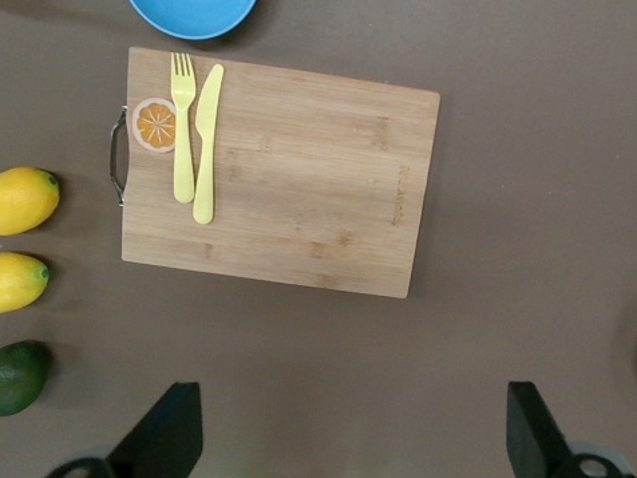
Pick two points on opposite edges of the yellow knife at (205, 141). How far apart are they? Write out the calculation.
Actual size ~ 16.5 cm
Endpoints: (200, 223), (211, 72)
Size in pixels = sqrt((211 - 200)**2 + (223 - 72)**2) = 151 px
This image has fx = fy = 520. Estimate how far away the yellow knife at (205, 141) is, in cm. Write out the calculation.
Distance from the camera = focal length * actual size / size in pixels = 520 * 16.5 / 151 = 56.8 cm
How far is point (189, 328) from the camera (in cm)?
61.9
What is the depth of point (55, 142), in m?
0.57
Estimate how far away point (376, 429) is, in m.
0.66
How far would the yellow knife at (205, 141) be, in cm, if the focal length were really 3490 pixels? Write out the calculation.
Distance from the camera = focal length * actual size / size in pixels = 3490 * 16.5 / 151 = 381.4 cm
